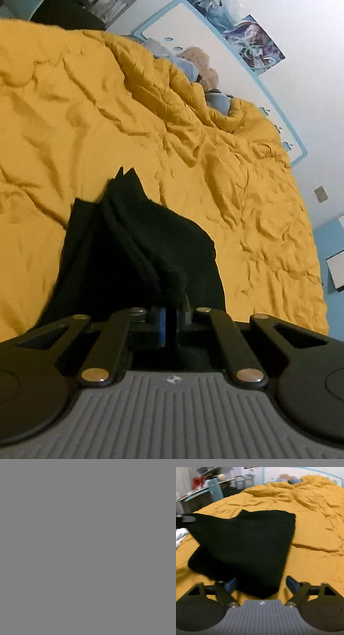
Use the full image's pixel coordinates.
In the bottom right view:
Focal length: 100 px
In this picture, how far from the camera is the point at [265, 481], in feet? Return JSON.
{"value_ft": 5.1}

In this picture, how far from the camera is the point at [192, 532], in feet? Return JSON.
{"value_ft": 0.5}

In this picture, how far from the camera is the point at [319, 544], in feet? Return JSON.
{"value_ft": 0.9}

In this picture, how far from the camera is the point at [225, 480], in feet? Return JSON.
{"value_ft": 4.6}

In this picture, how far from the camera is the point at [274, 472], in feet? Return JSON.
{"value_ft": 4.5}

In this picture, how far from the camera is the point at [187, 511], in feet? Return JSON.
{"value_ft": 5.6}

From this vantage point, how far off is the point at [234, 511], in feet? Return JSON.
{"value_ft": 1.6}

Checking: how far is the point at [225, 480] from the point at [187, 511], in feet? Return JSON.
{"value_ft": 3.9}

